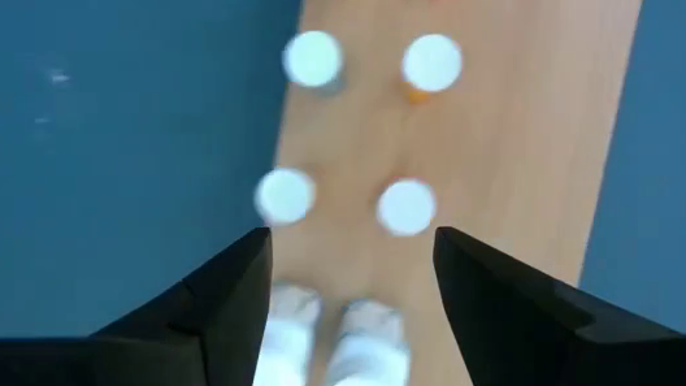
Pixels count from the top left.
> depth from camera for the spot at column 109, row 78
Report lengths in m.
around 0.309 metres
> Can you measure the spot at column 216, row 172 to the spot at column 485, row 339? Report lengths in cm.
around 26.0 centimetres
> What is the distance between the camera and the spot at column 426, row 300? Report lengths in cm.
around 26.3 centimetres
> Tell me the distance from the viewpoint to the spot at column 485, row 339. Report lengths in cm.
around 8.5 centimetres
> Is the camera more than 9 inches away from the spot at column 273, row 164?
yep
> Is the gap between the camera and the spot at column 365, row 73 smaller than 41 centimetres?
yep
